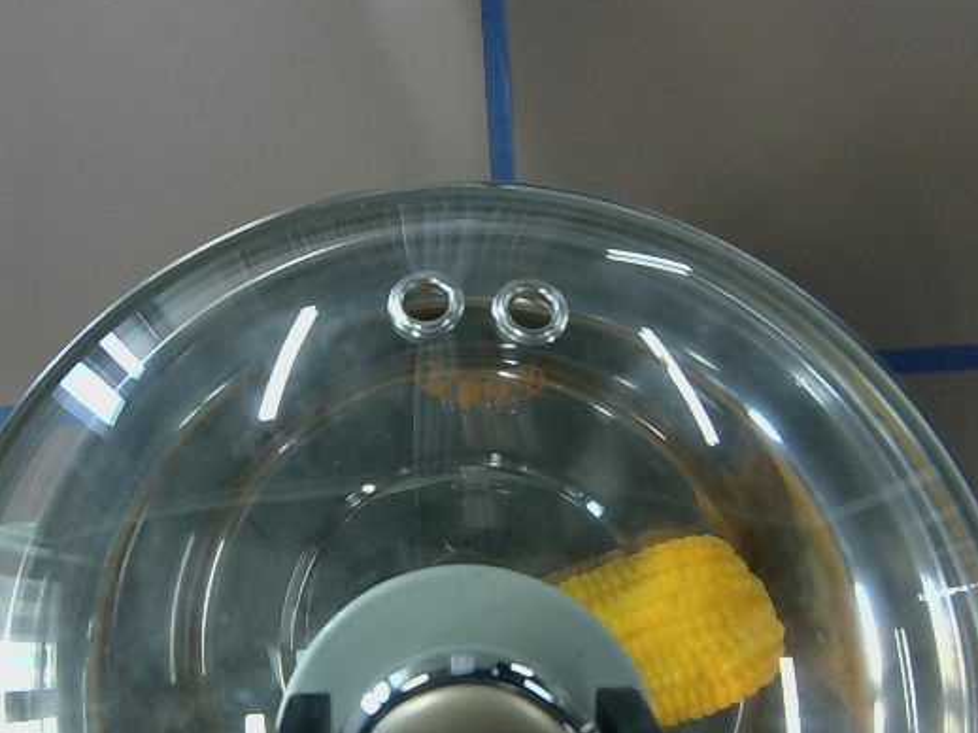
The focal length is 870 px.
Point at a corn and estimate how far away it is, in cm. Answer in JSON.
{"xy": [686, 609], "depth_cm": 22.2}
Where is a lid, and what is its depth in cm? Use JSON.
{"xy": [535, 382], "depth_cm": 25.0}
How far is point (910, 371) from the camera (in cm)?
34.3
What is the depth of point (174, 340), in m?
0.232
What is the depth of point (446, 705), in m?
0.139
